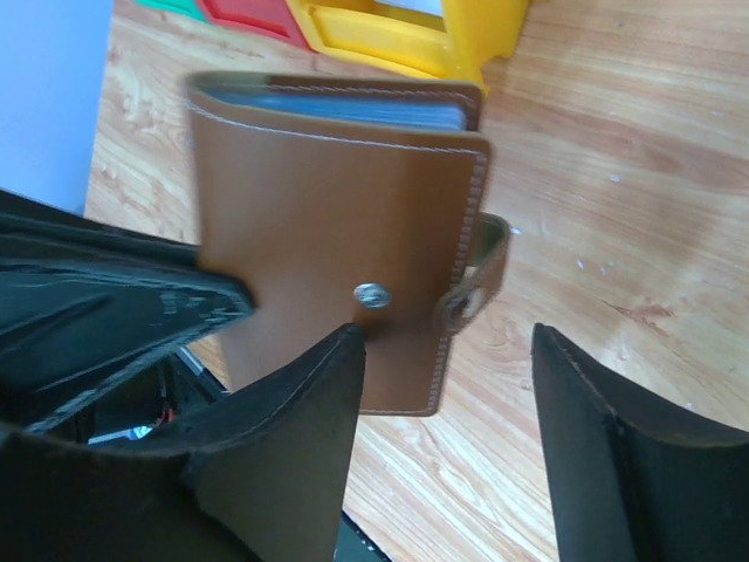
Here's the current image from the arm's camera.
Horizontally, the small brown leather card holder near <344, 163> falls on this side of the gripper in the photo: left
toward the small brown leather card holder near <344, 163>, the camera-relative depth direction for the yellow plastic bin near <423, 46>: closer
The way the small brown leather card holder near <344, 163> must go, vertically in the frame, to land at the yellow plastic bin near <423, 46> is up.
